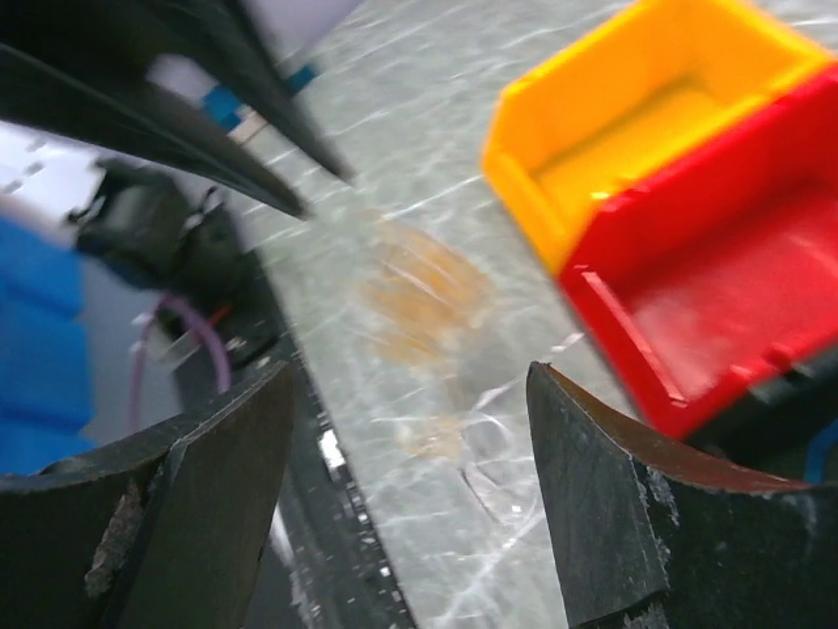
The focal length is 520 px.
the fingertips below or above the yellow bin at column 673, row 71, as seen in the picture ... below
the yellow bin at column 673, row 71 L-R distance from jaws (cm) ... 18.5 right
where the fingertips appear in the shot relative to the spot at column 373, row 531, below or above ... above
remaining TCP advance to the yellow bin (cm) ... 30.1
